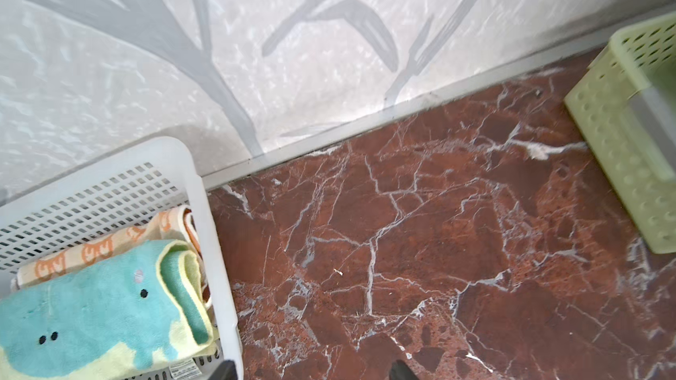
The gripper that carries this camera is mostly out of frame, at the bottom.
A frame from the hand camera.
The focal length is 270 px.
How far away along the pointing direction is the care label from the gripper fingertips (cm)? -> 14.2 cm.
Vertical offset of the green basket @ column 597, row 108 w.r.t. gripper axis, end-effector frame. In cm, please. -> Up by 6.1 cm.
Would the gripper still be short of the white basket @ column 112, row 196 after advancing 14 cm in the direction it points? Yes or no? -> Yes.
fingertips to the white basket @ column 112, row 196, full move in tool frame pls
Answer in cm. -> Left by 23.0 cm, then down by 2.5 cm, then forward by 23.3 cm.
